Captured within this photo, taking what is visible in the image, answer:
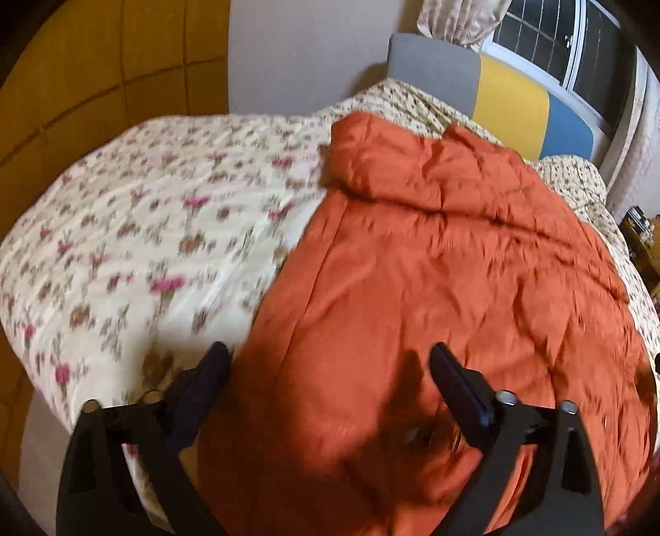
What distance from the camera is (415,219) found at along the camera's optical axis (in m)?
0.19

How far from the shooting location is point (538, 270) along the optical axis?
164 mm

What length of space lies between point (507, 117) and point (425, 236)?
105.0cm

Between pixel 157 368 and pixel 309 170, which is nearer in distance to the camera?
pixel 157 368

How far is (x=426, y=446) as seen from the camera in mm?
92

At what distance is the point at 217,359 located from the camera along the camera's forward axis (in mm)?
93

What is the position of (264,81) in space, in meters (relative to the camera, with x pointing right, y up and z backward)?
(-0.380, 1.126, -1.125)

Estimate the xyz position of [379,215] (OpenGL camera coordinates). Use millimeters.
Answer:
(37, 46, -187)

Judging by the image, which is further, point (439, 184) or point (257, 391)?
point (439, 184)

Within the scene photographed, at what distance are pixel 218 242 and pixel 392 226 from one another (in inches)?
5.45

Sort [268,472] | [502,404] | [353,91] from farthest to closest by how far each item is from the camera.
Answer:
[353,91], [268,472], [502,404]

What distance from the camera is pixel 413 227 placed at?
0.18 meters

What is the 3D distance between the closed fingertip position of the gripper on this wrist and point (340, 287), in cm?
3.0

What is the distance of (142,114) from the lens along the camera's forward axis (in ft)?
2.25

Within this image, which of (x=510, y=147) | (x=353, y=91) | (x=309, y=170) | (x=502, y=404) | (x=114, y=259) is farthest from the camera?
(x=353, y=91)

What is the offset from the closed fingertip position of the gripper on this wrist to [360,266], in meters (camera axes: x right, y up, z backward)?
(0.018, 0.040, -0.015)

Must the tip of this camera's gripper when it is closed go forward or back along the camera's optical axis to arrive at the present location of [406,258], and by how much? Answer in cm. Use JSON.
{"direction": "forward", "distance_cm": 2.9}

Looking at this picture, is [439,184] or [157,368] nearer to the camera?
[157,368]

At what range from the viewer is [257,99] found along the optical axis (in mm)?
1217

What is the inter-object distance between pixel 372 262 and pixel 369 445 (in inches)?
3.94

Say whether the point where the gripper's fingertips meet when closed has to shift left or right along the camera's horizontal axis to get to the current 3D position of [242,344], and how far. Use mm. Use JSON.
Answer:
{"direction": "left", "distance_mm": 51}

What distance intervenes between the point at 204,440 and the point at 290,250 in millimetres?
142

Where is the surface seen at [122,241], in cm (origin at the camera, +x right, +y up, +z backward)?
(-20.6, 3.4, -18.8)

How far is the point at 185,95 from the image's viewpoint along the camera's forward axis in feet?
2.87

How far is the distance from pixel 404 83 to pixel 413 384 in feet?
3.44

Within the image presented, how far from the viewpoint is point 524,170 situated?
0.843 ft

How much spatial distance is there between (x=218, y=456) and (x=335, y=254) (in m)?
0.13
